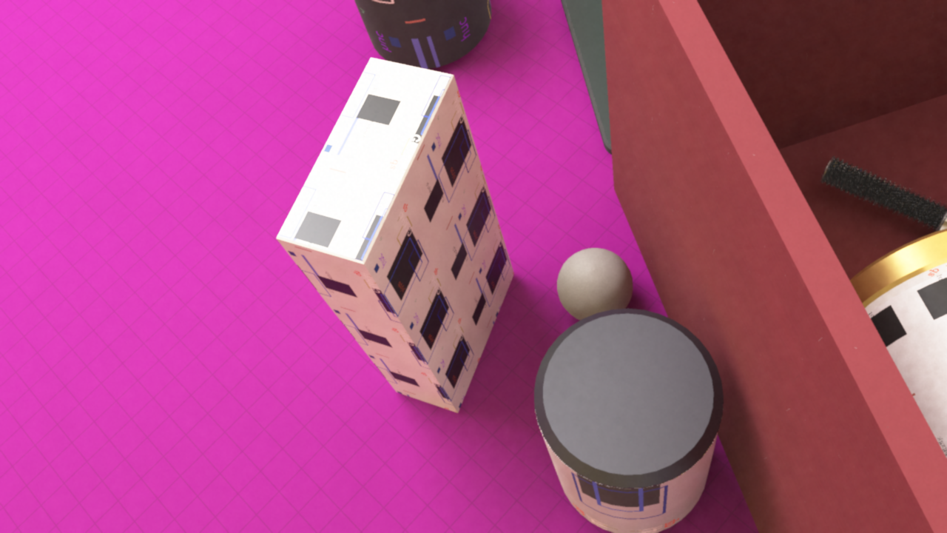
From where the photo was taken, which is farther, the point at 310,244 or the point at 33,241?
the point at 33,241

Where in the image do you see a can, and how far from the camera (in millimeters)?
(629,417), 343 millimeters

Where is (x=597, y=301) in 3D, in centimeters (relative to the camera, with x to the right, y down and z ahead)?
(6.3, 1.8, 45.1)

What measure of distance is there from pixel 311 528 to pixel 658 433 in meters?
0.208

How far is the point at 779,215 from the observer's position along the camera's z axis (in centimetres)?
25.0

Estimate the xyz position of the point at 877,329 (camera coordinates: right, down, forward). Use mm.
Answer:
(175, 27, 385)

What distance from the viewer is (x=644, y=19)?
1.047 ft

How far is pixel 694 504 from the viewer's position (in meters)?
0.421

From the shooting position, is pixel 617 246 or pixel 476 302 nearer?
pixel 476 302

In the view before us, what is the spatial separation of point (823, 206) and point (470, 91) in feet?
0.734

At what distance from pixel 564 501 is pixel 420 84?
221 mm

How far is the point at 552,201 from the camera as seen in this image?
0.520 meters

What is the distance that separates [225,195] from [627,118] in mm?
277

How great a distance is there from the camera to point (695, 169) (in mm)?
316

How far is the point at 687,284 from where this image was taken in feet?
1.299

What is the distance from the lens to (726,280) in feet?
1.061

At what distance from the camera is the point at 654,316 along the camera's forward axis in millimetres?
361

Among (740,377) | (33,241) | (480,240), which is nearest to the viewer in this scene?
(740,377)

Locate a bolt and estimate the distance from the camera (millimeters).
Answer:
(884,193), 457 millimeters
